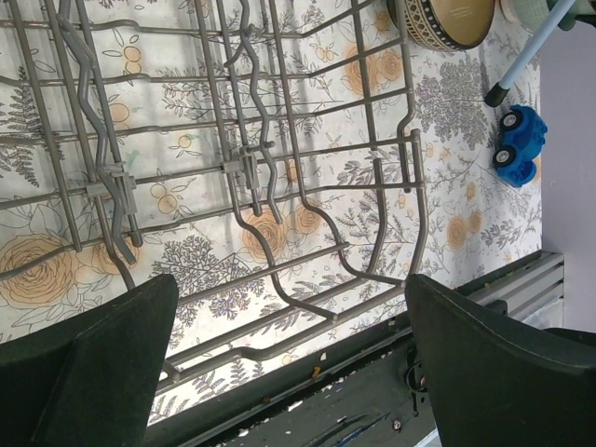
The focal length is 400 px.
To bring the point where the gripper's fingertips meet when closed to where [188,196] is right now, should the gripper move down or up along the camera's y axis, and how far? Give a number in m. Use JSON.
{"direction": "up", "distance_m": 0.038}

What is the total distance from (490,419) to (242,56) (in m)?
0.268

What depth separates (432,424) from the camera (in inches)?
17.39

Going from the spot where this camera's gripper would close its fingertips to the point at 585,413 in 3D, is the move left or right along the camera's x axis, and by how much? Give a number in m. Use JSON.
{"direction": "right", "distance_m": 0.044}

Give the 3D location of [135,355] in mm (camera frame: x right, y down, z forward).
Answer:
(-45, 36, 110)

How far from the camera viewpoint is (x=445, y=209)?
17.45 inches

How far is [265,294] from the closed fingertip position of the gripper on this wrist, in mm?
161

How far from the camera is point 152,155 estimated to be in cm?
24.8

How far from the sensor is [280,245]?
311mm

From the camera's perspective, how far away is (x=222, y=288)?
0.248m

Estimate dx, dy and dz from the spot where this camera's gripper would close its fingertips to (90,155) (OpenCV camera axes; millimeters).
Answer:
(-112, -58, 70)

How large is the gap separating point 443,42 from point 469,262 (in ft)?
0.852

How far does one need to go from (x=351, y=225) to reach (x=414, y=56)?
18.7cm

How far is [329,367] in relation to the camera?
0.357 m

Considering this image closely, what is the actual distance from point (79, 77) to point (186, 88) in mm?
63

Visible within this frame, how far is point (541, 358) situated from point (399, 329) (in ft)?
1.175

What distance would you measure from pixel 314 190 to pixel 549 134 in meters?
0.516

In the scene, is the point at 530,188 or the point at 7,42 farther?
the point at 530,188

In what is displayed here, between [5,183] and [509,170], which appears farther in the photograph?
[509,170]

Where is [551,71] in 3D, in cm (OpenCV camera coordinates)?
(39.2, -23.5, 61.4)

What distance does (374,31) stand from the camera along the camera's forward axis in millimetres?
362

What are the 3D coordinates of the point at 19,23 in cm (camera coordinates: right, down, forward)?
(-14.1, -10.1, 20.2)

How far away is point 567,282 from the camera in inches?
26.05

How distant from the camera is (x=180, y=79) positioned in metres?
0.254

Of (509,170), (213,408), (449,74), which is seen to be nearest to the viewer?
(213,408)

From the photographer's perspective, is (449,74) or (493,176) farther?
(493,176)

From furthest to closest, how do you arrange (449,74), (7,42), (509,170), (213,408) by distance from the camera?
(509,170)
(449,74)
(213,408)
(7,42)
